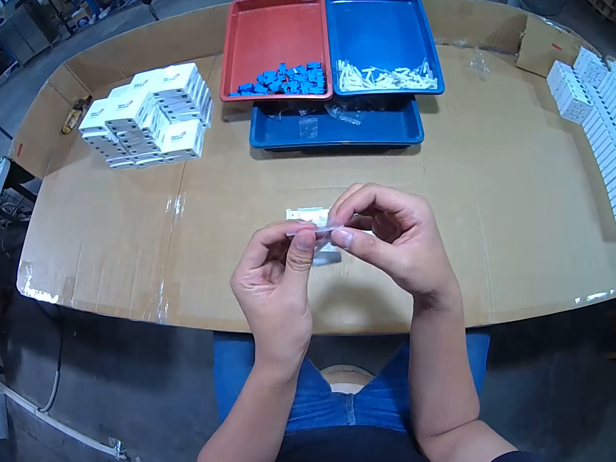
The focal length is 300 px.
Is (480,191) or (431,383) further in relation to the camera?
(480,191)

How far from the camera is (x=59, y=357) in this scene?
45.76 inches

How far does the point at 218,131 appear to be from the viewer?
0.66 meters

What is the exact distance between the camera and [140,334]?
1.17 m

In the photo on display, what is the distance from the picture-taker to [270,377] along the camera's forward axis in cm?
26.8

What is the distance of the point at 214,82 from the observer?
2.372 feet

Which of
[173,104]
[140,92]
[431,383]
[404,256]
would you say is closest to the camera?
[404,256]

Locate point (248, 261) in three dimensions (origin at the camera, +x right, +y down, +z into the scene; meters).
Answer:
(-0.051, 0.027, 0.258)

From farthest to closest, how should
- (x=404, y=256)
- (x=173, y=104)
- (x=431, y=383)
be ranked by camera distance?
(x=173, y=104), (x=431, y=383), (x=404, y=256)

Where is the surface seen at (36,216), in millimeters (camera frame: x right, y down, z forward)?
(-802, -40, 626)

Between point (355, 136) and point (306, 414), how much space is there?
53.5cm

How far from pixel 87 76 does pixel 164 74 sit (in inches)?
20.94

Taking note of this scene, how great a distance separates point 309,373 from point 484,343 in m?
0.35

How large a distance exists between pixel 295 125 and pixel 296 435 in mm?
595

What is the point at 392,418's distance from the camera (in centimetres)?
41.2

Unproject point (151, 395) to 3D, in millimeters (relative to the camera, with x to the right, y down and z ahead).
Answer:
(-701, 761, 1101)

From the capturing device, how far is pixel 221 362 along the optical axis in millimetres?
583

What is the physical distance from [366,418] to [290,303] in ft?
1.03

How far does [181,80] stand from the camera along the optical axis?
0.54 metres

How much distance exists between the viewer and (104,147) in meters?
0.58

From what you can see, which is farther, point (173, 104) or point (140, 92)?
point (173, 104)

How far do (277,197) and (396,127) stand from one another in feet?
0.98
